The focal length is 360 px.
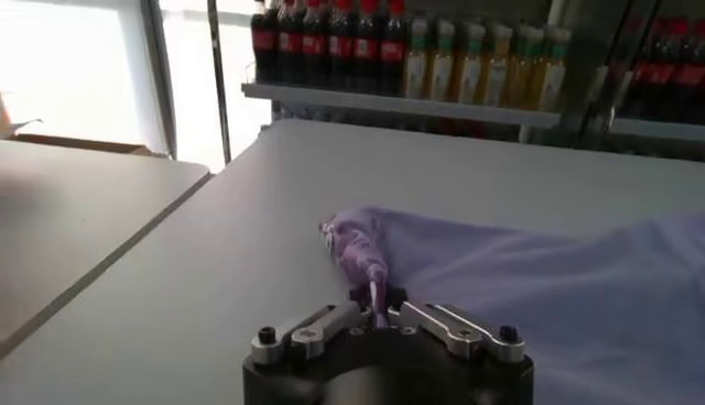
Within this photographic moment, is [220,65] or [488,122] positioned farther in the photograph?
[488,122]

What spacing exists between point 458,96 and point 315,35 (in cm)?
42.5

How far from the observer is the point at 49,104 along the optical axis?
1.958m

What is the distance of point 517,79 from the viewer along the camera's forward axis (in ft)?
3.176

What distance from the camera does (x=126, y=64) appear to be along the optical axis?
5.886ft

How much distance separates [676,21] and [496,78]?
43.0 centimetres

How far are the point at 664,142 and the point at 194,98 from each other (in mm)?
1916

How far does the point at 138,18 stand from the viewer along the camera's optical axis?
163.1 centimetres

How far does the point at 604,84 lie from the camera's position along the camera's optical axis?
0.873 metres

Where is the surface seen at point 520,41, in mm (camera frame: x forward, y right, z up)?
(924, 424, 424)

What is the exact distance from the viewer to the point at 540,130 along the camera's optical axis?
1057 mm

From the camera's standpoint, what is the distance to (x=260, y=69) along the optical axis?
3.388ft

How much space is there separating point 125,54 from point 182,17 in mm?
397

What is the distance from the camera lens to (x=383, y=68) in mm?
986

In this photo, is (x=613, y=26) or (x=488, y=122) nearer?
(x=613, y=26)

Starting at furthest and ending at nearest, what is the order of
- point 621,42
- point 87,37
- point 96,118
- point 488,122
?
point 96,118 → point 87,37 → point 488,122 → point 621,42

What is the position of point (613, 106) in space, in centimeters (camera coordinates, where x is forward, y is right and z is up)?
(87.0, 62.5, 24.2)

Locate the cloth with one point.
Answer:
(369, 264)
